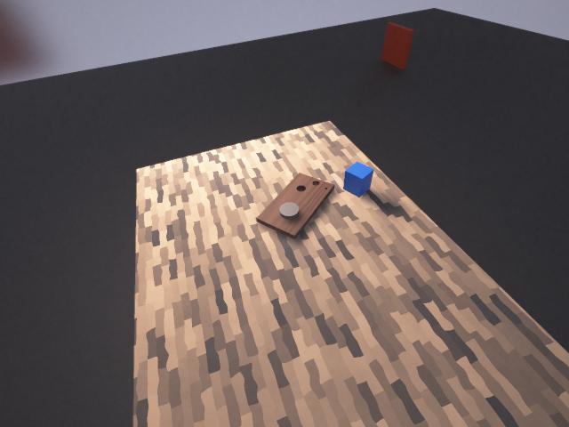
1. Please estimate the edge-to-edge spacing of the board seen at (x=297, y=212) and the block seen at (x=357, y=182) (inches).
0.8
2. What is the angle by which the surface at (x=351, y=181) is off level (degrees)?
90
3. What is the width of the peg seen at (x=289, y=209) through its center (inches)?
1.6
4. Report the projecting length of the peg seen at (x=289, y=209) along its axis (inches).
0.4
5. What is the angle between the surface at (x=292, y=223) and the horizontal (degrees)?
1
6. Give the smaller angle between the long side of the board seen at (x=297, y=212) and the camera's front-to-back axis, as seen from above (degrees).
37
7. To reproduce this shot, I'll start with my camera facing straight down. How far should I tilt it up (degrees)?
44
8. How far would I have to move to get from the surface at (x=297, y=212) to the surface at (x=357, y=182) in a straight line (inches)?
5.7
